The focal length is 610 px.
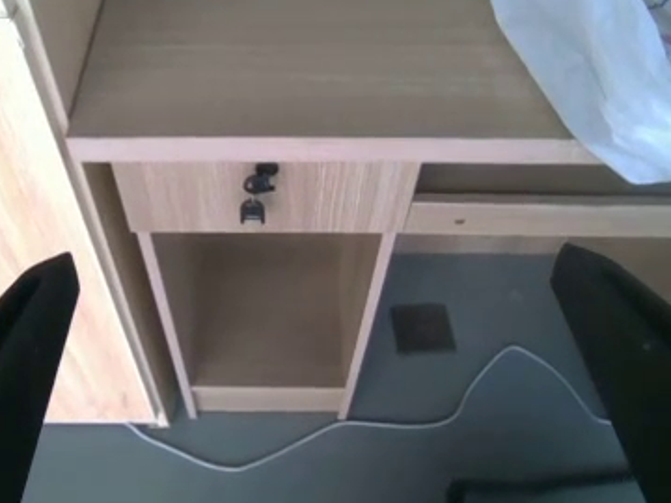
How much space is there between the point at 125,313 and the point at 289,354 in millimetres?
379

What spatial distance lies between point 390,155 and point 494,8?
212 millimetres

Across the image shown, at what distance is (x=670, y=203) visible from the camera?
2.294ft

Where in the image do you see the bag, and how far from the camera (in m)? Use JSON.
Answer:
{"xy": [629, 64], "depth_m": 0.534}

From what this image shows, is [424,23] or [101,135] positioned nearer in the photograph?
[101,135]

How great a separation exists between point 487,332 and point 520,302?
0.115 meters

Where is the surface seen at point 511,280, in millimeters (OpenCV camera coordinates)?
(375, 67, 1400)

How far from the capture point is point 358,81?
2.022ft

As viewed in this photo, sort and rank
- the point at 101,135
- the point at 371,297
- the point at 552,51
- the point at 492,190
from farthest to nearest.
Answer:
1. the point at 371,297
2. the point at 492,190
3. the point at 552,51
4. the point at 101,135

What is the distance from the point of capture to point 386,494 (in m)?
1.076

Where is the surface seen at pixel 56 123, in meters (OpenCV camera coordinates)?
(-0.248, -0.114, 0.526)

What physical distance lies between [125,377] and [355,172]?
505 millimetres

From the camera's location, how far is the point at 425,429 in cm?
116.1

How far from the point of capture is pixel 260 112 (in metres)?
0.574

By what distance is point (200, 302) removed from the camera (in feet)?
3.699

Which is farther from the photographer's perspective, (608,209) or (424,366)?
(424,366)

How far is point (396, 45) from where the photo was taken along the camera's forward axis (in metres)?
0.658

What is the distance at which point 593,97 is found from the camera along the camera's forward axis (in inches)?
22.42

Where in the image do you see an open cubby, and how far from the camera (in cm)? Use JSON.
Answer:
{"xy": [265, 315], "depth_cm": 113.1}
